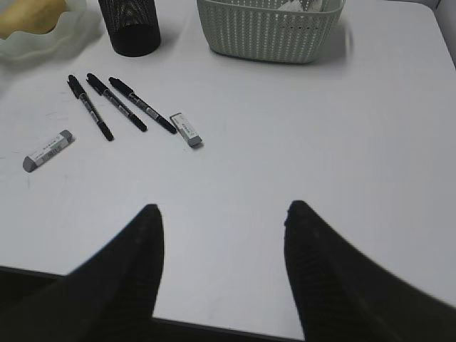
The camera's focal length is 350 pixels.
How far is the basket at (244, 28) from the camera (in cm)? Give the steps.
True size ~ 16.9 cm
Opposite edges: (204, 31), (330, 31)
Size in the image = 330 - 204 = 126 px
Depth = focal length * true size / size in the image = 350 * 16.9 / 126 = 46.9 cm
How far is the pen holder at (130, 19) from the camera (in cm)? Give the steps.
True size ~ 7.1 cm
Opposite edges: (107, 30), (158, 20)
Size in the image = sqrt((158 - 107)**2 + (30 - 20)**2) = 52 px
Depth = focal length * true size / size in the image = 350 * 7.1 / 52 = 47.8 cm
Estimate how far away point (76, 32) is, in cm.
52.0
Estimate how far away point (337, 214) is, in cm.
36.1
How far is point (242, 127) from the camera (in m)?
0.43
